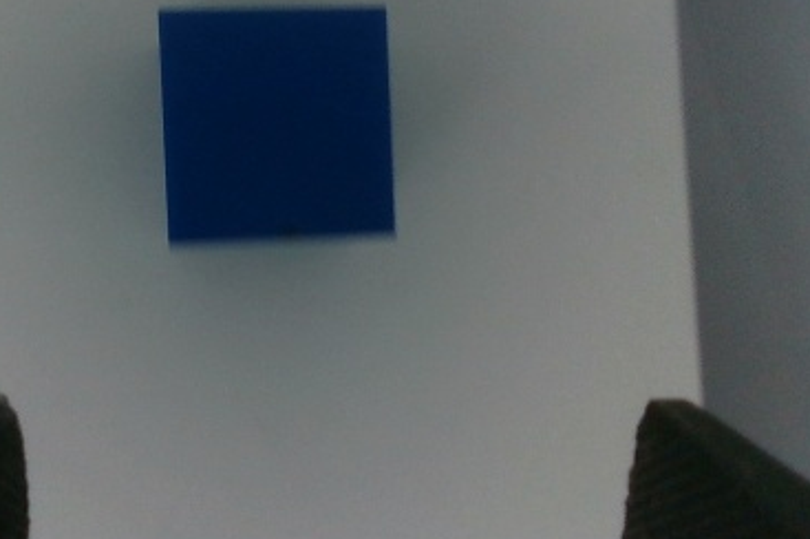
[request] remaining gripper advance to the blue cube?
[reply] Roughly 11 cm.
